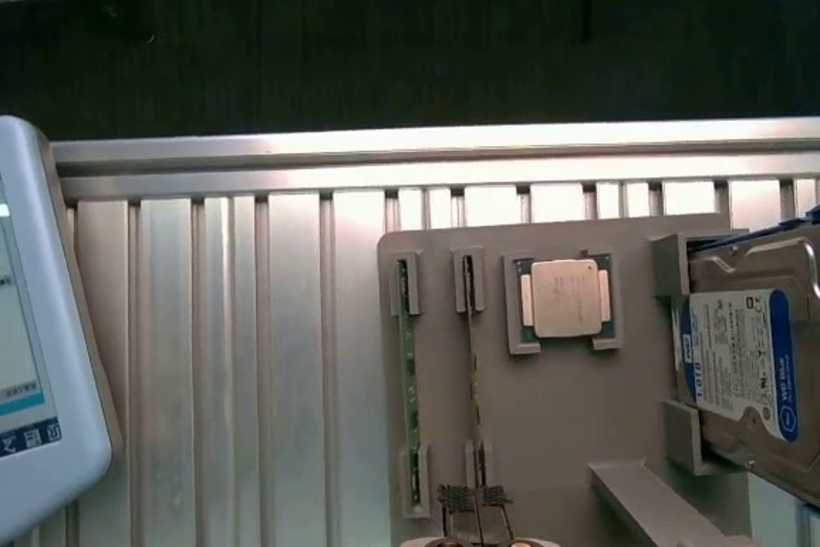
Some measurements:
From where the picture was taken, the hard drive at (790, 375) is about 209 millimeters away.
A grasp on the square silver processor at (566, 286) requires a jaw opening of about 38 millimeters.
